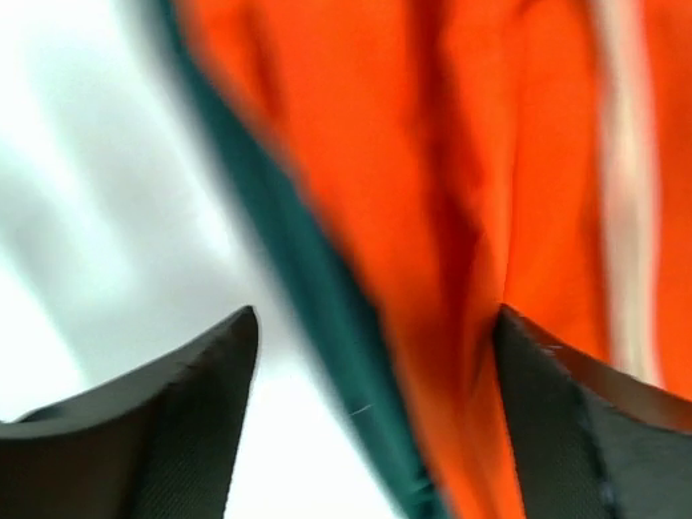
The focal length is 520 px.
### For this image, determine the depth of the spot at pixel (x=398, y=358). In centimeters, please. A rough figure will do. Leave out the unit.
17

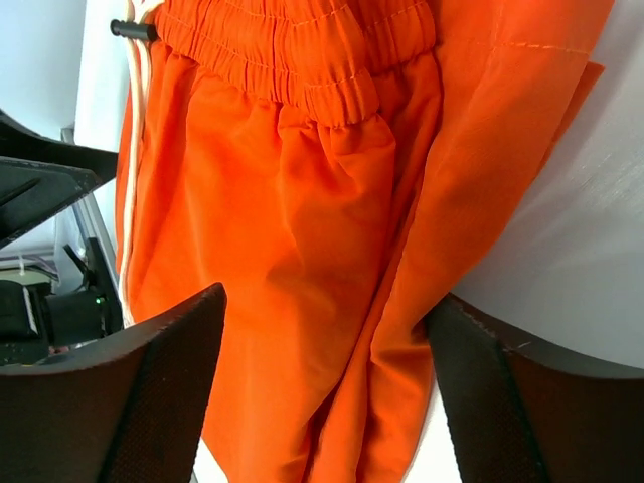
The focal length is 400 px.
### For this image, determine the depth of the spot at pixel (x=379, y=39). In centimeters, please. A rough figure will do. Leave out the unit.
12

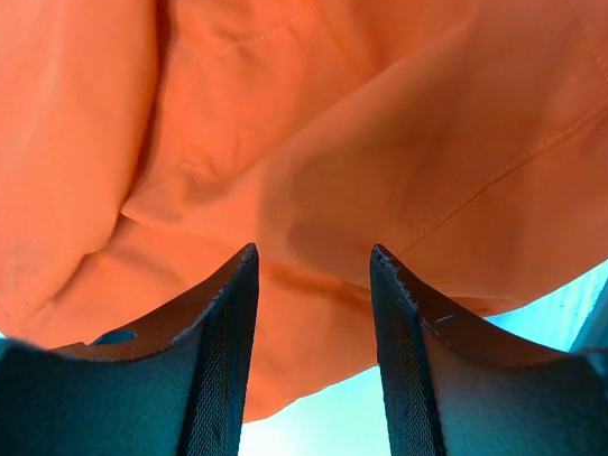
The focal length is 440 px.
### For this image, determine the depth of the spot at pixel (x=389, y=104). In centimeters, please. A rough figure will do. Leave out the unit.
15

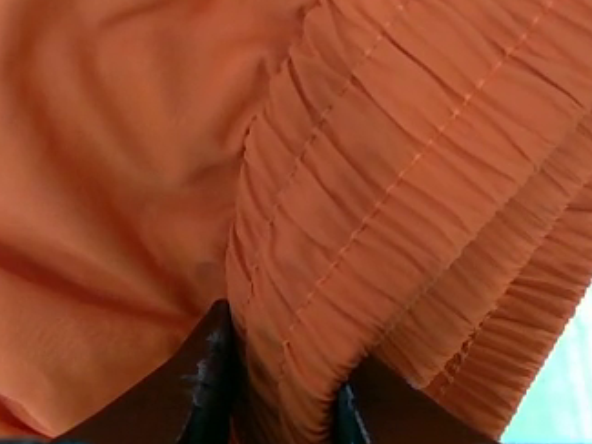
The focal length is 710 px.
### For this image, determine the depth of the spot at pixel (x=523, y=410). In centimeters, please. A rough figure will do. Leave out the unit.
15

